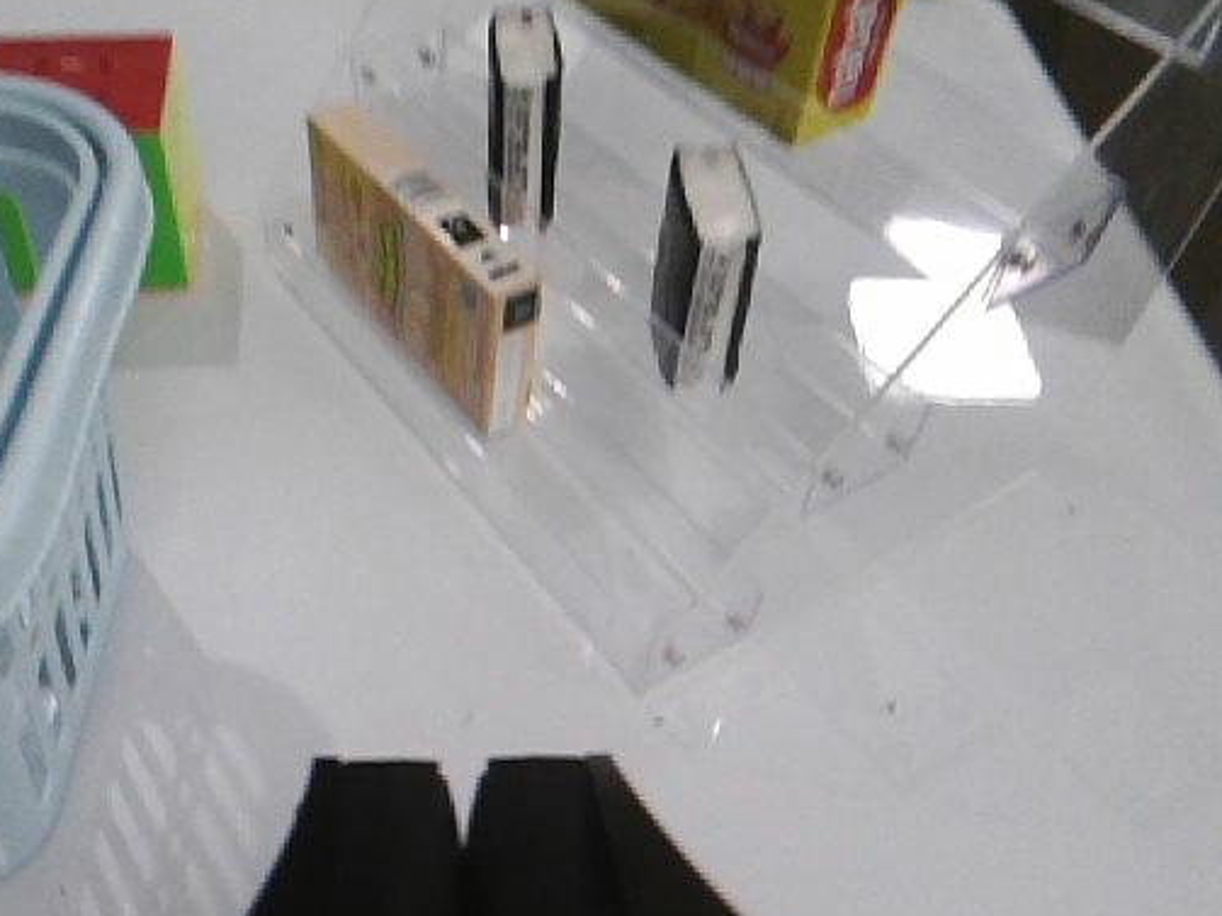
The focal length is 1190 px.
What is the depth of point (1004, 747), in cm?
44.5
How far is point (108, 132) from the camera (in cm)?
35.6
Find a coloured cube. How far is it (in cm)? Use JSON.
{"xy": [142, 88], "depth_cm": 54.3}
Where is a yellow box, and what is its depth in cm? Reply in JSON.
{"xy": [766, 30], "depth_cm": 41.8}
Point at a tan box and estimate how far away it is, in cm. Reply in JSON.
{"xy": [428, 273], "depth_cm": 50.5}
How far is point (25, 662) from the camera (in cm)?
34.2
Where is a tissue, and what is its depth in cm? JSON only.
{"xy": [705, 263], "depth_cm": 40.0}
